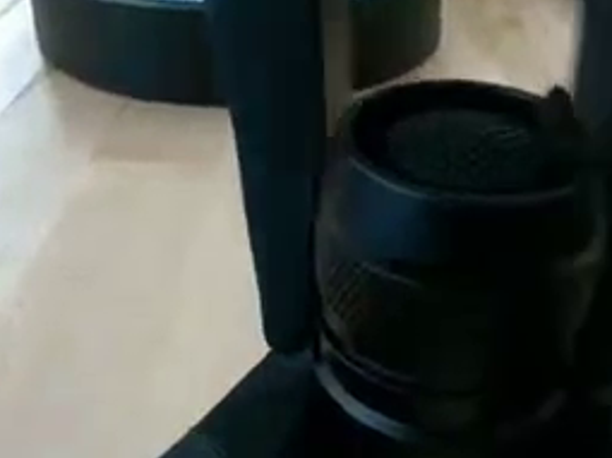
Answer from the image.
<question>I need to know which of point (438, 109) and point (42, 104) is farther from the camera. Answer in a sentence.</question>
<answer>Point (42, 104) is further.</answer>
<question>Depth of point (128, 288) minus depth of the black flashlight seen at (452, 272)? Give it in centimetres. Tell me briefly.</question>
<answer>16 centimetres behind.</answer>
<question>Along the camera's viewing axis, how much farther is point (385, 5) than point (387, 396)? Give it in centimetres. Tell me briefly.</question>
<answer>Looks like 25 centimetres.</answer>
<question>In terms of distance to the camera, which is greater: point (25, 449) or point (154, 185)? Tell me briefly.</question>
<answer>Point (154, 185), by depth.</answer>
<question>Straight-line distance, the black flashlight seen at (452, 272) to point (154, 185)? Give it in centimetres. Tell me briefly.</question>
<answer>About 21 centimetres.</answer>
